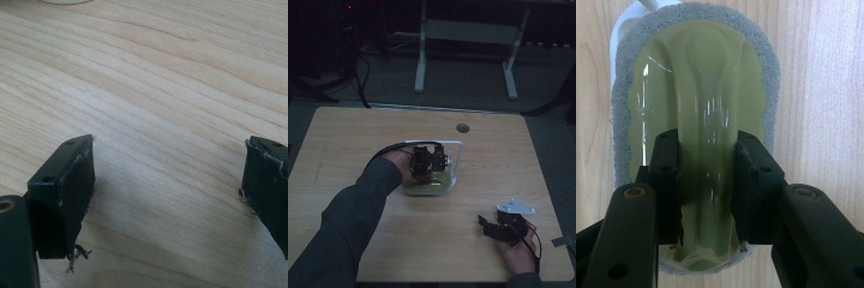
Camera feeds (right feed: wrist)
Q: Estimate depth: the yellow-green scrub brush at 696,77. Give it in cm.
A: 9.3cm
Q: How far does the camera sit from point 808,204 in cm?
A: 7.1cm
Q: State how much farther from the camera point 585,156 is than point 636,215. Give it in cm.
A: 14.7cm
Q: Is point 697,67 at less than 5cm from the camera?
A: no
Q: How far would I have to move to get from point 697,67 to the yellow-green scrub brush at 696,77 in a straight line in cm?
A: 0.4cm
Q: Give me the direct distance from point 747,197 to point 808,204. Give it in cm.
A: 1.9cm
